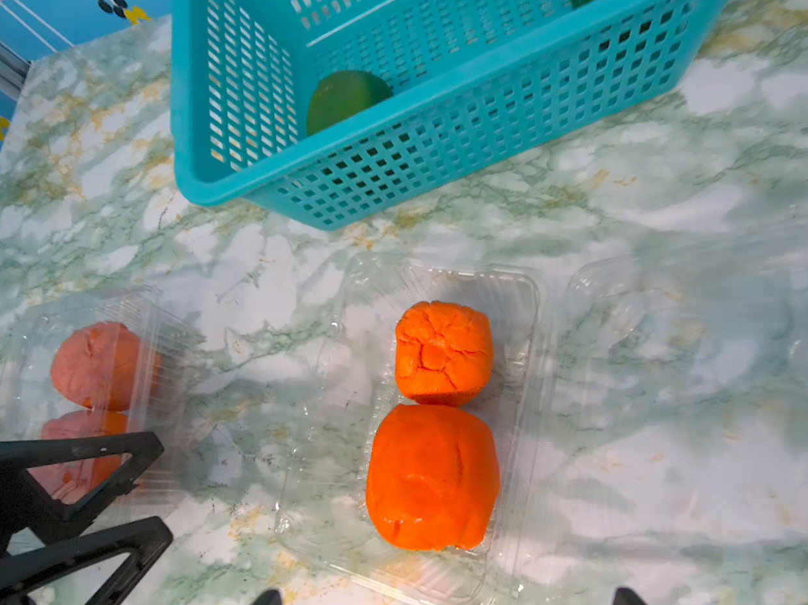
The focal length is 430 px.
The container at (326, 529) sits 29.1 centimetres from the camera.
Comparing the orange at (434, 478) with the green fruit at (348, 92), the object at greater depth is the green fruit.
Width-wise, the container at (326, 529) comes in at 15.0 centimetres.
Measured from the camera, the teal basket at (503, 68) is 21.5 centimetres away.
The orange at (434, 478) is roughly 7.0 centimetres across.
